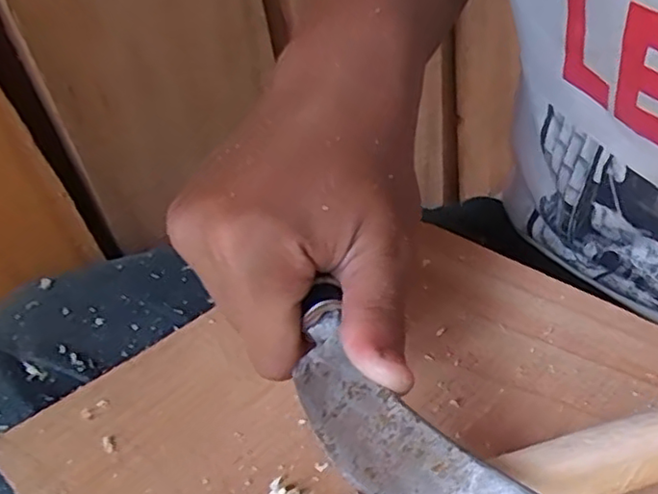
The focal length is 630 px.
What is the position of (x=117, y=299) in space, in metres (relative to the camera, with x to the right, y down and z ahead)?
(-0.094, 0.027, 0.318)

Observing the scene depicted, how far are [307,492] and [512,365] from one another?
88mm

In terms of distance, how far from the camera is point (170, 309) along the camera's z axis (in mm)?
315

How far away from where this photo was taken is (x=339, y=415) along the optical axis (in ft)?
0.549

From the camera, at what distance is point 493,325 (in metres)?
0.247

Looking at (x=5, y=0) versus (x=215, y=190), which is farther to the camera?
(x=5, y=0)

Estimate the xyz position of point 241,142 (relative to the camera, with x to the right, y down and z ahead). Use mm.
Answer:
(-27, -34, 234)

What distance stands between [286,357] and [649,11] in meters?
0.168

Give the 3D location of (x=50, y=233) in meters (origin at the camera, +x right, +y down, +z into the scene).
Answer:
(-0.137, -0.002, 0.366)

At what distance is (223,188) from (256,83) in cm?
23.4

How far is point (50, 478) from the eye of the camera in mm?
232

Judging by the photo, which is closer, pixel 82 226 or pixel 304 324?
pixel 304 324

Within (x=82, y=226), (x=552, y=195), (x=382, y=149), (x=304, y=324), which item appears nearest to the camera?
(x=304, y=324)

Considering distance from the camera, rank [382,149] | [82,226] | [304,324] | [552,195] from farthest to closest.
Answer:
[82,226] > [552,195] > [382,149] > [304,324]

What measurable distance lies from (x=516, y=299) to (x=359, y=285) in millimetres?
97

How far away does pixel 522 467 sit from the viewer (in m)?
0.143

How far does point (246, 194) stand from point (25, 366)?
156 mm

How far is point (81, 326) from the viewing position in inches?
12.11

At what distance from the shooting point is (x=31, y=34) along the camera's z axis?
331 millimetres

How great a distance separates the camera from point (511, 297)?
0.259 meters

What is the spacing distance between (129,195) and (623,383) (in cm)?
28.8

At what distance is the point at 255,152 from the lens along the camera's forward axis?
219 mm
